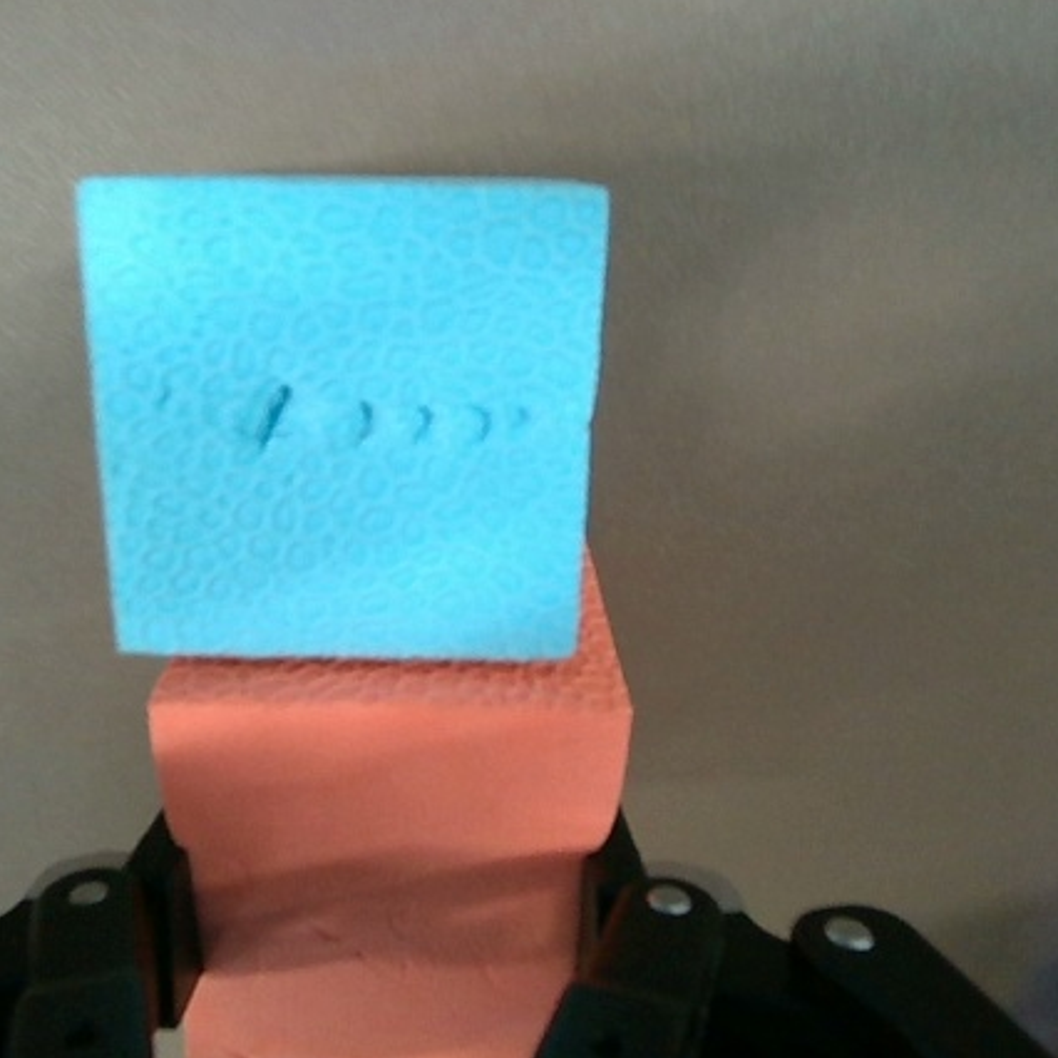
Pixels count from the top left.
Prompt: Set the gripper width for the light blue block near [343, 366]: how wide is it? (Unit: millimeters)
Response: That'd be about 53 millimetres.

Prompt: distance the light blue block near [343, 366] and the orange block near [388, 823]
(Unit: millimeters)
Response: They're about 58 millimetres apart.

